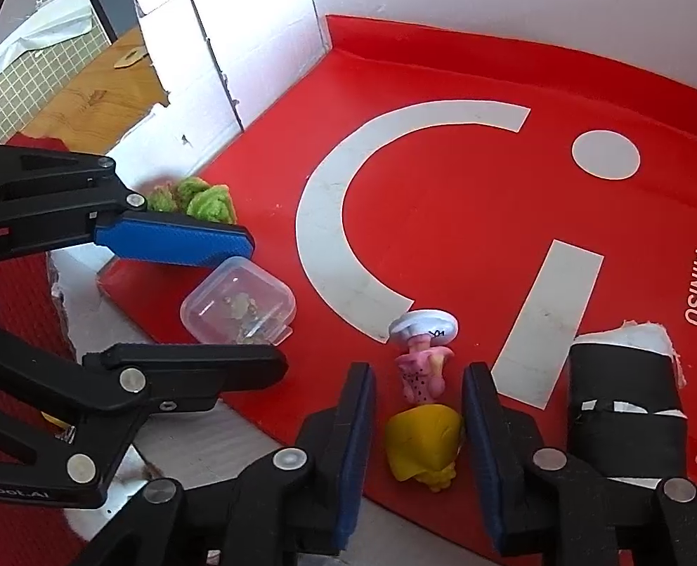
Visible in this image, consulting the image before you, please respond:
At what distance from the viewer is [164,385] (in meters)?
0.107

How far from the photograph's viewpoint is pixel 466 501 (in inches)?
4.17

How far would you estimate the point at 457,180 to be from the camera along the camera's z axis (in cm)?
17.4

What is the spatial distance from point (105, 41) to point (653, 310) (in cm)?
135.6

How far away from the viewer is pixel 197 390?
113mm

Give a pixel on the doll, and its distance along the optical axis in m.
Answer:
(424, 408), 0.106 m

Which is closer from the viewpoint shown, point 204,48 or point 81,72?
point 204,48

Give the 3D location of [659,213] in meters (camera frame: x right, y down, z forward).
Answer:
(0.124, -0.028, 0.140)

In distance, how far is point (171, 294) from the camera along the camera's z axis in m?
0.171

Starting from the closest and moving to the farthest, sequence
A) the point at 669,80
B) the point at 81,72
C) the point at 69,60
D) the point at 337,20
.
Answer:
1. the point at 669,80
2. the point at 337,20
3. the point at 81,72
4. the point at 69,60

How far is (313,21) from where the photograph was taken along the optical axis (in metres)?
0.236

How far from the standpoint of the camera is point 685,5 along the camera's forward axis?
0.360 ft

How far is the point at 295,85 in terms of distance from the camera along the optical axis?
0.794 feet

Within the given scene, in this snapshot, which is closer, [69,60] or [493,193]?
[493,193]

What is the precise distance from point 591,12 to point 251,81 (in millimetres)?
179

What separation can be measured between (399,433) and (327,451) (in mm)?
28

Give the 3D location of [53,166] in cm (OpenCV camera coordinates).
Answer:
(-11.7, -4.3, 13.7)

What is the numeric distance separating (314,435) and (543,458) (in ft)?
0.160
